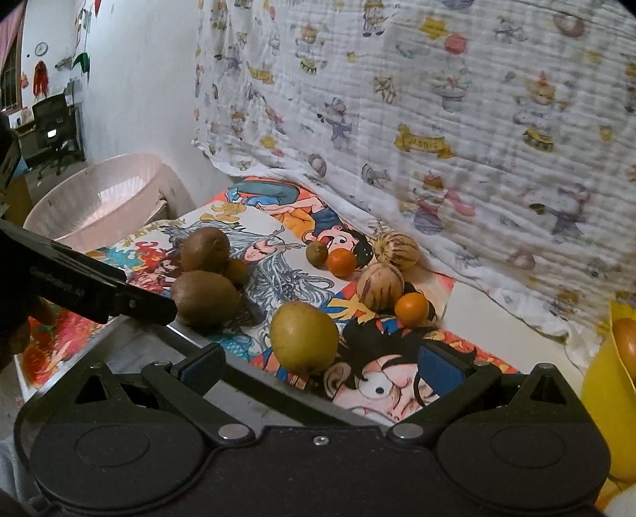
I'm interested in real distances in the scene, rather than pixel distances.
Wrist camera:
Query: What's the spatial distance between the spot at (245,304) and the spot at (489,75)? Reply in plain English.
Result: Measured point to point, the spot at (245,304) and the spot at (489,75) are 35.6 cm apart.
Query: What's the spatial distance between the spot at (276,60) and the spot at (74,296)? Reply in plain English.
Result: Measured point to point, the spot at (276,60) and the spot at (74,296) are 45.8 cm apart.
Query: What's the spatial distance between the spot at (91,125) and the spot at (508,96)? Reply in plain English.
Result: Measured point to point, the spot at (91,125) and the spot at (508,96) are 284.0 cm apart.
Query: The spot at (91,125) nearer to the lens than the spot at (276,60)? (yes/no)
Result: no
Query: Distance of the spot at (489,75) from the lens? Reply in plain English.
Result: The spot at (489,75) is at a depth of 22.1 cm.
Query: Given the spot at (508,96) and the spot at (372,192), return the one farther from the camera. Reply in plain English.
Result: Of the spot at (508,96) and the spot at (372,192), the camera is farther from the spot at (372,192).
